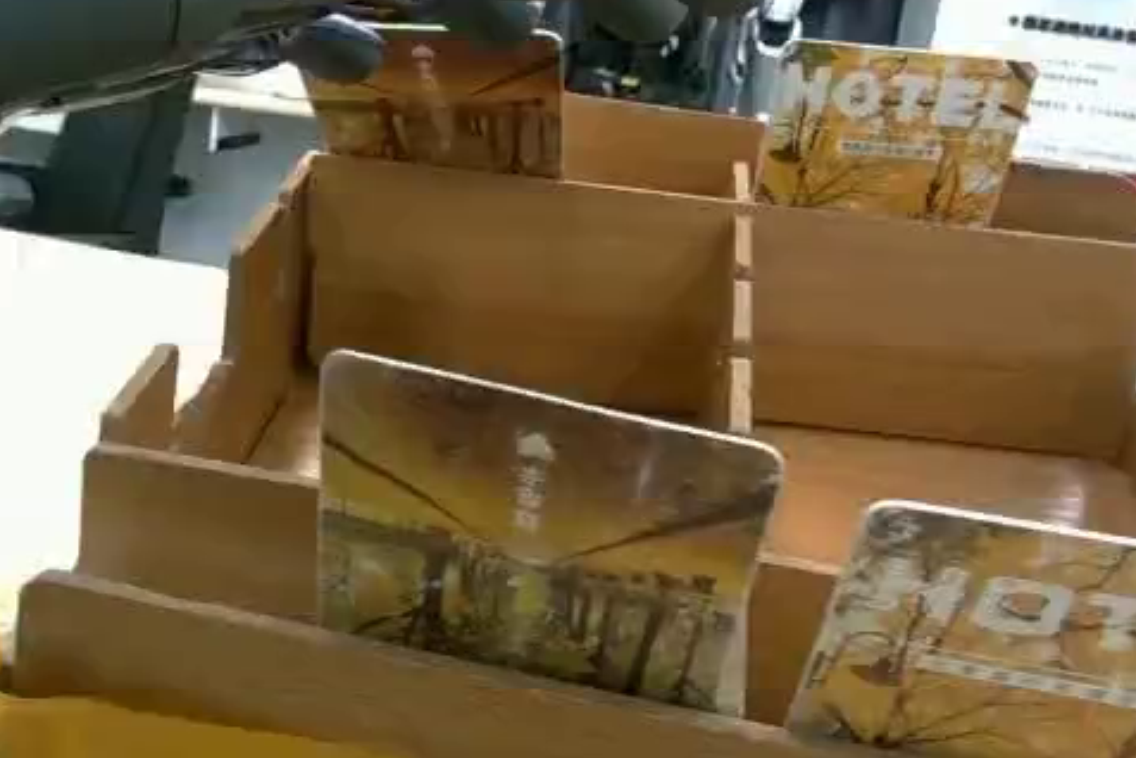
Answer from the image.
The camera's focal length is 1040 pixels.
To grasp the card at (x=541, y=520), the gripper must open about 5.1 centimetres.
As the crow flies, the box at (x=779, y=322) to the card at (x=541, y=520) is 12.0 centimetres.
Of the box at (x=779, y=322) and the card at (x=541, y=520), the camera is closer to the card.
